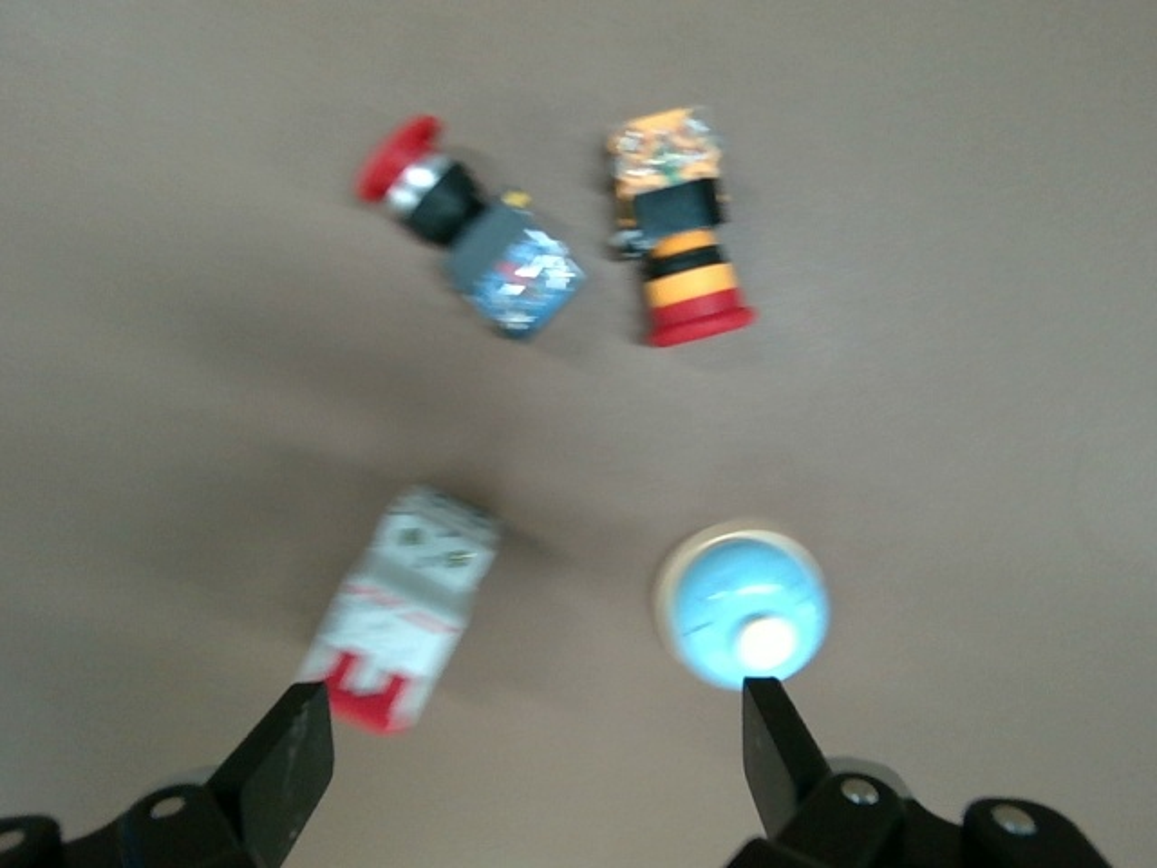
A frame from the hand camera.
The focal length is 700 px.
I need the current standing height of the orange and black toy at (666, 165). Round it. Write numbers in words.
three centimetres
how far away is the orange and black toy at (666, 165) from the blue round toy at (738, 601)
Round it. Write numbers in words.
sixteen centimetres
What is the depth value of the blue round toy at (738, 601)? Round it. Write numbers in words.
twenty-six centimetres
